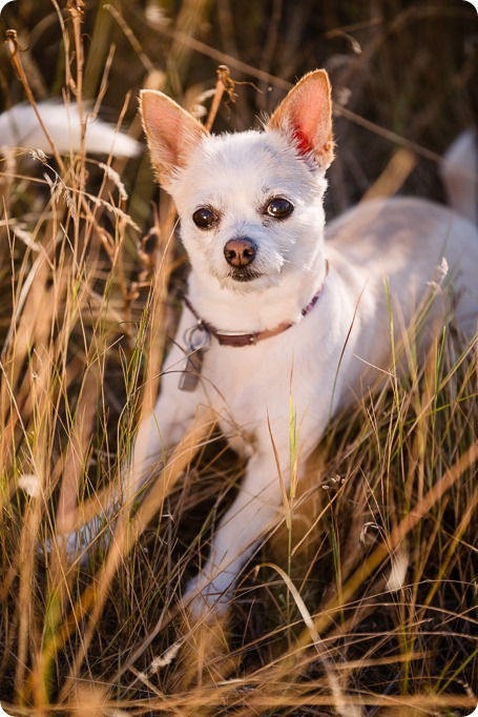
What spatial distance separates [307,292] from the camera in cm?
216

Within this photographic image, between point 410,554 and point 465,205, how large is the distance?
2151mm

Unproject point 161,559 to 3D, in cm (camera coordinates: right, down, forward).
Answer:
(-23, 60, 203)

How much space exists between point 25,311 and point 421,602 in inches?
62.3

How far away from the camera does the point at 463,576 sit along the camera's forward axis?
2.09 metres

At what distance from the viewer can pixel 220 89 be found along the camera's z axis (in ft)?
7.31

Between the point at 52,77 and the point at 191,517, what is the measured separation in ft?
8.36

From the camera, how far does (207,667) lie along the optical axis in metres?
1.79

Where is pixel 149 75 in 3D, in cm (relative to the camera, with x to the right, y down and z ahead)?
(-43, -136, 330)

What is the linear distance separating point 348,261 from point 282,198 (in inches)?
26.7

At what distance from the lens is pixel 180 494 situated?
2.32 meters

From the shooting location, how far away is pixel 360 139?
403 centimetres

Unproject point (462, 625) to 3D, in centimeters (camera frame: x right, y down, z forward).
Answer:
(67, 80, 206)

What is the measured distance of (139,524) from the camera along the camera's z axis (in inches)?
75.3

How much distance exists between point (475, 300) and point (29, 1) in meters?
2.59

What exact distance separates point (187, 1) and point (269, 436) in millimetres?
2504

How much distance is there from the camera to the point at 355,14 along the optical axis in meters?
4.15

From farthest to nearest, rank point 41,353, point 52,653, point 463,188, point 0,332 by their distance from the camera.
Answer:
point 463,188
point 0,332
point 41,353
point 52,653

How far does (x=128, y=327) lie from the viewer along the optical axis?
2535 mm

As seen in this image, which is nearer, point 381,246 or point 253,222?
point 253,222

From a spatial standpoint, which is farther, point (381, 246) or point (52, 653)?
point (381, 246)

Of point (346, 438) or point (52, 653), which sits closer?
point (52, 653)

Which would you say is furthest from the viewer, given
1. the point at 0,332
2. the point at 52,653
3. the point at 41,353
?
the point at 0,332
